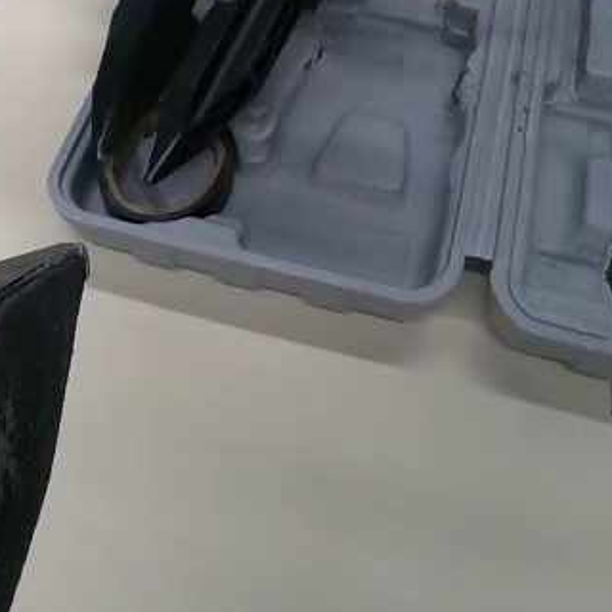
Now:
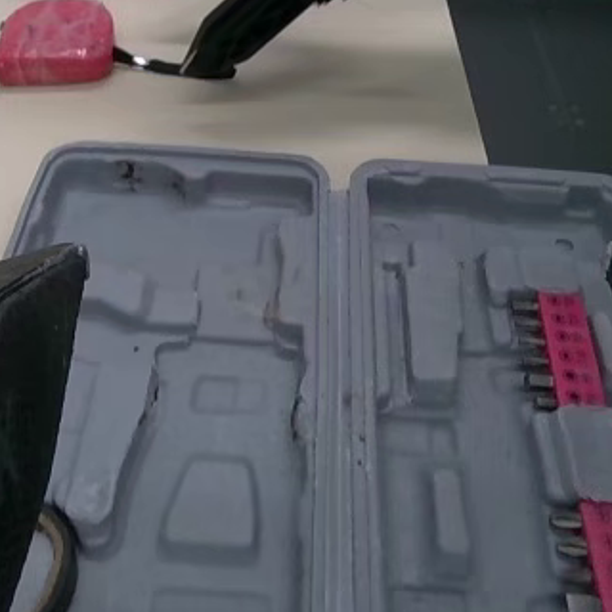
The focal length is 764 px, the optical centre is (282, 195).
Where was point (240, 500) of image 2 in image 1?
[392, 152]
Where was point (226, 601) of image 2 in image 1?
[368, 229]
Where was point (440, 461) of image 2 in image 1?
[598, 154]
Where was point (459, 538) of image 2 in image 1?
[607, 217]
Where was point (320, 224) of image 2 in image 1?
out of view
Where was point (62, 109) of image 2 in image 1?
out of view
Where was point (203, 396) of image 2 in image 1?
[367, 62]
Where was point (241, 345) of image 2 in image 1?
[411, 24]
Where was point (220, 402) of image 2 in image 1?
[383, 69]
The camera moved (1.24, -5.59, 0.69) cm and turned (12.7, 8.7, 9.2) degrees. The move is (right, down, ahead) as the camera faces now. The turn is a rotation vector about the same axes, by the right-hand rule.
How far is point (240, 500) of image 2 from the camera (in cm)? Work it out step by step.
Same point in image 1: (392, 152)
Lens distortion: small
Without the rotation = (392, 152) rotated by (-12.7, -8.7, -9.2) degrees = (281, 314)
Parallax in y = 314 - 500 = -186 px
Pixels from centre = 314 - 195 = 119 px
Depth = (focal length · move down - pixels from centre · move ahead) / parallax = (764 · (-5.59) - 119 · 0.69) / (-186) = (-4270.76 - 82.11) / (-186) = -4352.87 / (-186) = 23.4 cm
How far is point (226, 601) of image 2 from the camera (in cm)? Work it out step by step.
Same point in image 1: (368, 229)
Lens distortion: small
Without the rotation = (368, 229) rotated by (-12.7, -8.7, -9.2) degrees = (271, 397)
Parallax in y = 397 - 601 = -204 px
Pixels from centre = 397 - 195 = 202 px
Depth = (focal length · move down - pixels from centre · move ahead) / parallax = (764 · (-5.59) - 202 · 0.69) / (-204) = (-4270.76 - 139.38) / (-204) = -4410.14 / (-204) = 21.6 cm
